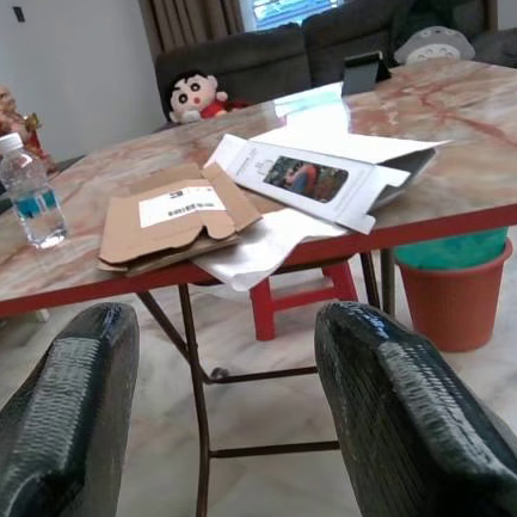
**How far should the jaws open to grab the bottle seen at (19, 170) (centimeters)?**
4.7 cm.

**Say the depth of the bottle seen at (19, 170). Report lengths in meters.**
0.560 m.

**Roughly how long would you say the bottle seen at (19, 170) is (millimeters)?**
138 mm.

